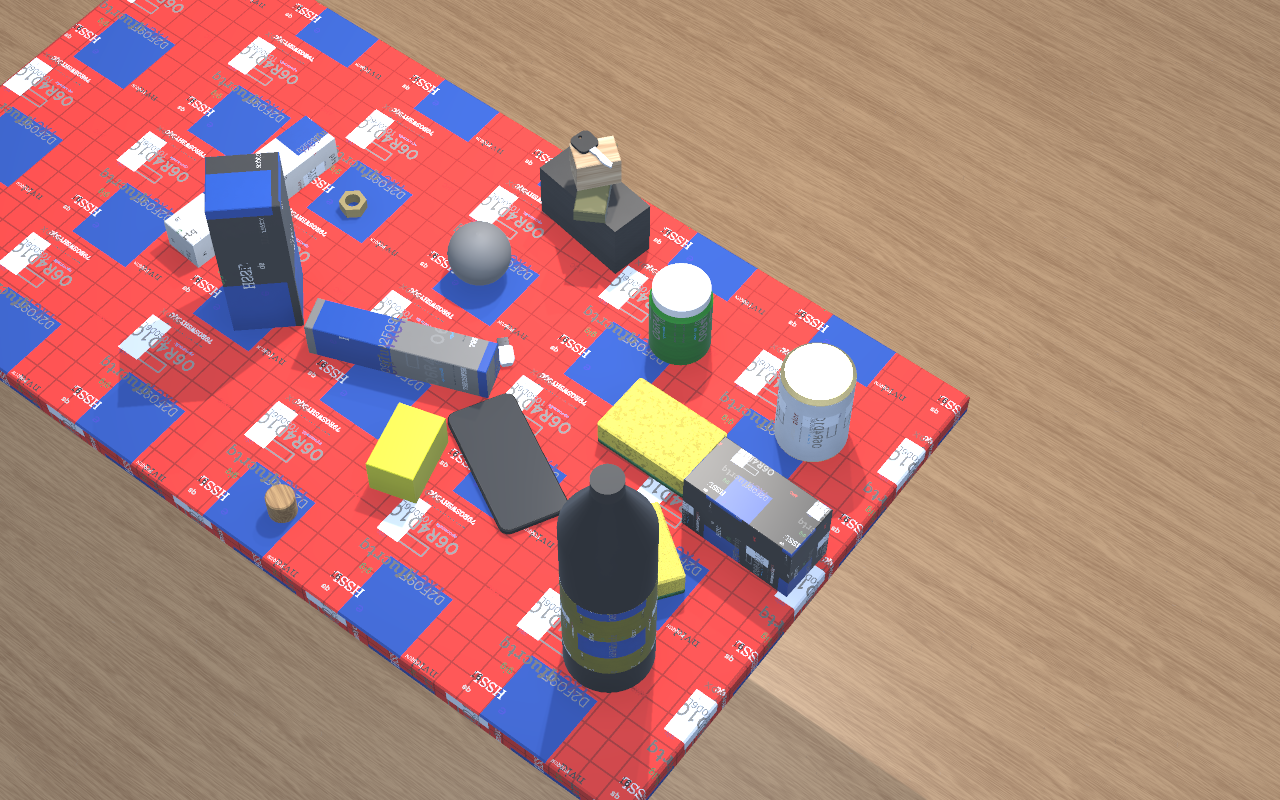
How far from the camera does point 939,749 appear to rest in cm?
277.3

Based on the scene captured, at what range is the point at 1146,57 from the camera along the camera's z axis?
3.39m

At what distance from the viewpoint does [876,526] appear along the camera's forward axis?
2.94 m

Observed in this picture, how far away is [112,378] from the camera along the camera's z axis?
2.31 m

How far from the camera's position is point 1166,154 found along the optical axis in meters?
3.29

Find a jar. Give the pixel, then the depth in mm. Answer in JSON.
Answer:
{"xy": [680, 314], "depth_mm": 2242}

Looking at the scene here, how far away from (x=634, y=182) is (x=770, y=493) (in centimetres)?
119.3

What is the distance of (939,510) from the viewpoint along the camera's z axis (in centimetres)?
295.9

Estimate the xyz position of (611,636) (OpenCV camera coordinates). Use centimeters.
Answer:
(-2.5, 21.1, 202.1)

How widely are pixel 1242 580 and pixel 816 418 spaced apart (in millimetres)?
962

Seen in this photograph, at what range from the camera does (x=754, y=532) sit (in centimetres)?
212.4

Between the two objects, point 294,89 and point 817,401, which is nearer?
point 817,401

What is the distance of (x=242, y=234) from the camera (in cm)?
220.7

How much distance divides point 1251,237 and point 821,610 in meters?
0.87

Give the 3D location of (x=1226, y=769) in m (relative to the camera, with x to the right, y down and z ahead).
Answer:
(0.714, 0.450, 2.761)

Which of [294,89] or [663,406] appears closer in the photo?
[663,406]

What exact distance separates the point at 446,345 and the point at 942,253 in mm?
1116

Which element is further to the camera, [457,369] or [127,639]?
[127,639]
